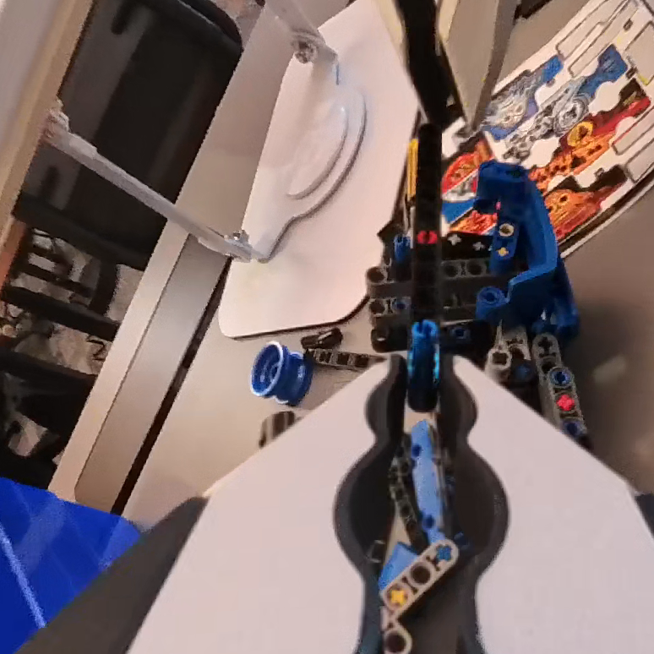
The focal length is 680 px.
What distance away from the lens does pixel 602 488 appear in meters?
0.088

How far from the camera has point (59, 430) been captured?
222.7 cm

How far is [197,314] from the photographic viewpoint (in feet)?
1.708

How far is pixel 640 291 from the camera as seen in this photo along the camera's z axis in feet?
0.731

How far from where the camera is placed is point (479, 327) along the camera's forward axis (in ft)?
0.626

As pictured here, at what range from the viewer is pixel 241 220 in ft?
1.702

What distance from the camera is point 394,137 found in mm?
383

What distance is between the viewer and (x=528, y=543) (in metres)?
0.080
